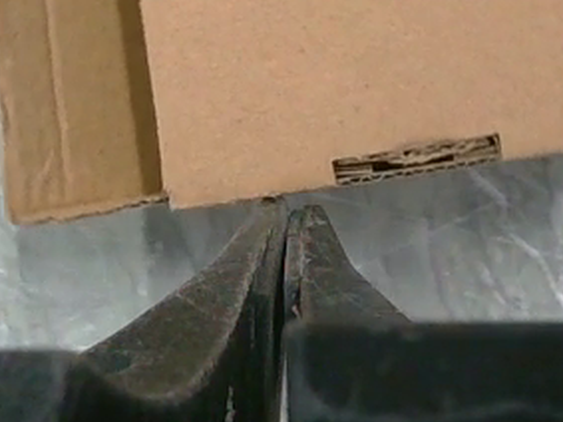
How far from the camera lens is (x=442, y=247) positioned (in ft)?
0.629

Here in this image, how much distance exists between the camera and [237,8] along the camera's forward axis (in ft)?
0.445

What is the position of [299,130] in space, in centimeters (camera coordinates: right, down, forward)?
(0.3, -1.4, 13.7)

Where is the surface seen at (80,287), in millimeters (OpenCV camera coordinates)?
(-50, 19, 202)

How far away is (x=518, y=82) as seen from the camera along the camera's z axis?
0.136 meters

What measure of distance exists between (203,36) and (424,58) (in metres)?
0.039

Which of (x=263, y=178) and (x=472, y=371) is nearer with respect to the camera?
(x=472, y=371)

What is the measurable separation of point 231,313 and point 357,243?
0.357 feet

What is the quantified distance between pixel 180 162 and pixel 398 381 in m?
0.107

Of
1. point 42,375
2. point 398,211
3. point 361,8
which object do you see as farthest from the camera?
point 398,211

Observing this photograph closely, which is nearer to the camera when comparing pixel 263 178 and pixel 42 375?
pixel 42 375

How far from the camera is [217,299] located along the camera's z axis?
9.4 centimetres

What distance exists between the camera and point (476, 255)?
0.191 m

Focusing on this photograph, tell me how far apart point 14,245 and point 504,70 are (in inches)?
5.13

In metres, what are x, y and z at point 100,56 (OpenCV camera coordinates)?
(-0.034, -0.029, 0.146)

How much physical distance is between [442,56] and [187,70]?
0.148ft

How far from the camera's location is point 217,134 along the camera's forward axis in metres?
0.138

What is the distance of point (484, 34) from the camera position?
135 millimetres

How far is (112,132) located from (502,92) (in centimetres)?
7.2

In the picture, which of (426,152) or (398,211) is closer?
(426,152)

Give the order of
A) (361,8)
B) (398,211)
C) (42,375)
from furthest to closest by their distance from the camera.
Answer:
(398,211) → (361,8) → (42,375)

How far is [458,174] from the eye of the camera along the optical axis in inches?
7.48

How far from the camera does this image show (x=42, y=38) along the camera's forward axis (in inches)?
5.71
